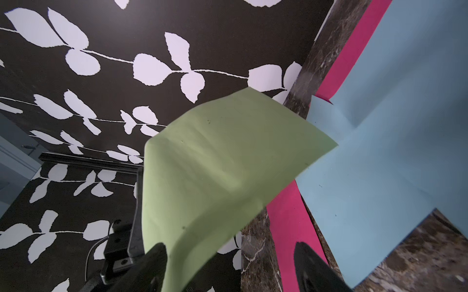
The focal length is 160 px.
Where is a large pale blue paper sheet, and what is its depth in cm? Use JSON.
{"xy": [394, 171], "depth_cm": 14.8}
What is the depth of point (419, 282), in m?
0.122
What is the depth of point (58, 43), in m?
0.377
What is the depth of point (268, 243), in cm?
40.5
